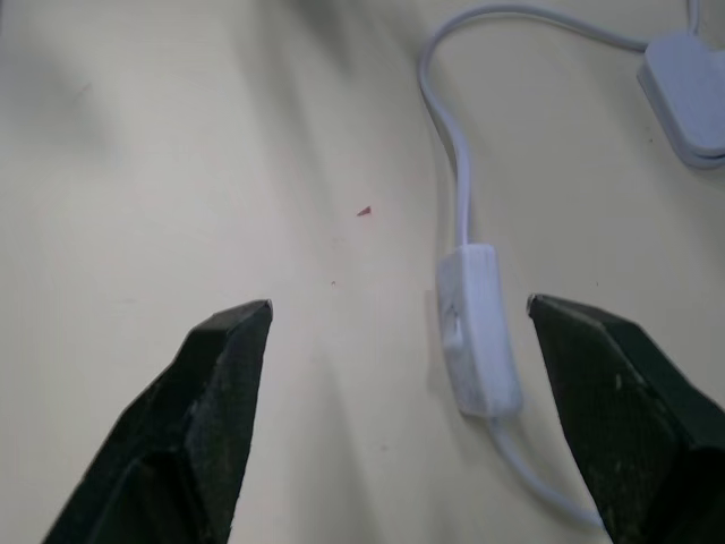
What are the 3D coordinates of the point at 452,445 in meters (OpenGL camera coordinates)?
(0.036, -0.066, -0.168)

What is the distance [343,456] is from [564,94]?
0.215m

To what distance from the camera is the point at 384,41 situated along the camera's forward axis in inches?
9.61

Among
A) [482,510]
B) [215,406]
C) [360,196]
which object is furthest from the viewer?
[360,196]

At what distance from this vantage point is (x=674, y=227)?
0.691 feet

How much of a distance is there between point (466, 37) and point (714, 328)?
189mm

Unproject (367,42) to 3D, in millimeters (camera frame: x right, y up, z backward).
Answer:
(6, 126, -243)

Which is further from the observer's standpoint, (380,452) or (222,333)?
(380,452)

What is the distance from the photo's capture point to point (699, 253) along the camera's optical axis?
205 millimetres

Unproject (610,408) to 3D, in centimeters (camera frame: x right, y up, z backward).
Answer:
(4.1, -2.2, -7.1)

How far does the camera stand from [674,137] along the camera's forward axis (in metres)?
0.229

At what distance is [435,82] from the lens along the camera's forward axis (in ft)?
0.770

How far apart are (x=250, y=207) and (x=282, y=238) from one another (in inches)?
0.84

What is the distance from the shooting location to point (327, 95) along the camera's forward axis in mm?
230

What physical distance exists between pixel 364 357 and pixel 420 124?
0.122 meters

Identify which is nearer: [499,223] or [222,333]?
[222,333]

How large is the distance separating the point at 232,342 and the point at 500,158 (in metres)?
0.181

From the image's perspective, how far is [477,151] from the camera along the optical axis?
0.219 meters

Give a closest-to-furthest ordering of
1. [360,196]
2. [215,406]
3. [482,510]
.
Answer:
[215,406]
[482,510]
[360,196]

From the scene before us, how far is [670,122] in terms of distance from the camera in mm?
231

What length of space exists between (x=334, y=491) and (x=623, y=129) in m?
0.227

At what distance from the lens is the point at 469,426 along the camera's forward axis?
0.562 feet

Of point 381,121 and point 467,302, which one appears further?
point 381,121
